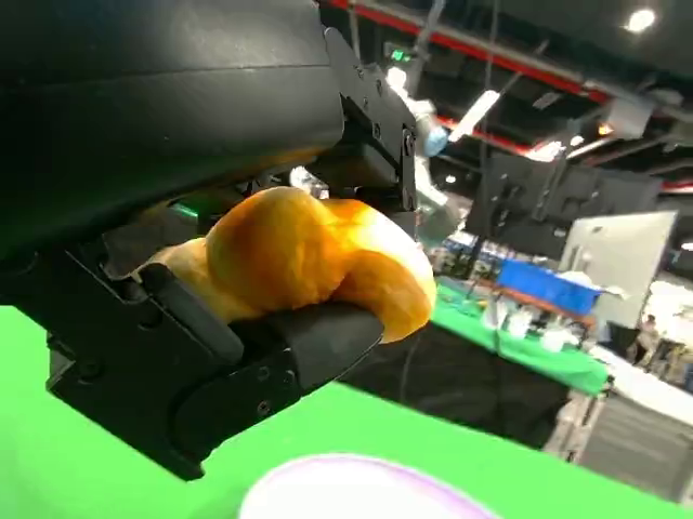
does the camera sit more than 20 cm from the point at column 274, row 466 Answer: yes
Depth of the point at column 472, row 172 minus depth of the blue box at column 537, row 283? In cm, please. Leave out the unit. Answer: 389.1
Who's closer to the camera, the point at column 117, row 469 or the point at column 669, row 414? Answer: point at column 117, row 469
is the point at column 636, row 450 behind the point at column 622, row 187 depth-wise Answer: no
